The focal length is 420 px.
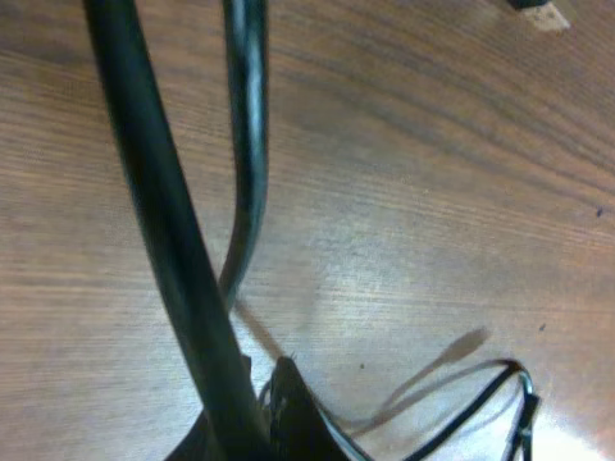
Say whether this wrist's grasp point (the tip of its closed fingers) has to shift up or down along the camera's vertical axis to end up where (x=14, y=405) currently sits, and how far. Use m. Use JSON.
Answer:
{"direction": "down", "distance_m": 0.024}

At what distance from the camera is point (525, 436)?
0.35 m

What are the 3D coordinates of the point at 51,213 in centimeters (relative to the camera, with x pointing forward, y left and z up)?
(10.9, 7.1, 0.5)

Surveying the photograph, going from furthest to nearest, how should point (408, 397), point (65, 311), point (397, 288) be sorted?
point (408, 397)
point (397, 288)
point (65, 311)

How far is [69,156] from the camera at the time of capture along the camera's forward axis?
105 mm

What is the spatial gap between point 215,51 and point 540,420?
15.33 inches

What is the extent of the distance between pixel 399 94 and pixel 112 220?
10.4cm

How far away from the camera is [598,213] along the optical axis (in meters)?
0.25

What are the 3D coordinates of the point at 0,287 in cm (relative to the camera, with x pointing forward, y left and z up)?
(11.1, 8.8, -1.6)

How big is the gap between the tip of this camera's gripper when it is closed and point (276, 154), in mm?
71

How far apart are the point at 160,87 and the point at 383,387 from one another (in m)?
0.19

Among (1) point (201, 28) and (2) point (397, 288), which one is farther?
(2) point (397, 288)

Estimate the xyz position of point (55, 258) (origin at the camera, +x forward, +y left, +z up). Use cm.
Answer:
(11.5, 7.4, -0.8)

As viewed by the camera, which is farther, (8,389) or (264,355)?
(264,355)

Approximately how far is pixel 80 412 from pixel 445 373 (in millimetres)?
196

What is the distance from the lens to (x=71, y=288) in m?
0.12

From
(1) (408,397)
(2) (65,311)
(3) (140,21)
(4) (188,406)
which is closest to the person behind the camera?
(3) (140,21)

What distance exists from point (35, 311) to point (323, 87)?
113mm

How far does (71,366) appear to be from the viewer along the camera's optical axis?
13.2 cm

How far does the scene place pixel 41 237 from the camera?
4.35 inches

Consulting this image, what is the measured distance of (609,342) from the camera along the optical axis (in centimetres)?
34.9

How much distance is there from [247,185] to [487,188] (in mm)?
115

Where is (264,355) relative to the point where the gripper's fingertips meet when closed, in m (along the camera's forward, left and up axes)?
(0.078, 0.009, -0.018)

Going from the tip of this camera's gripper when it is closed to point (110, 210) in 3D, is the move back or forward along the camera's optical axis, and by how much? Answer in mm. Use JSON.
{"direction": "forward", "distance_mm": 22}

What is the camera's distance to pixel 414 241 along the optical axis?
18.5 centimetres

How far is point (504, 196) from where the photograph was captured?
0.20 m

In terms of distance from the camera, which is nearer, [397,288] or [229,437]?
[229,437]
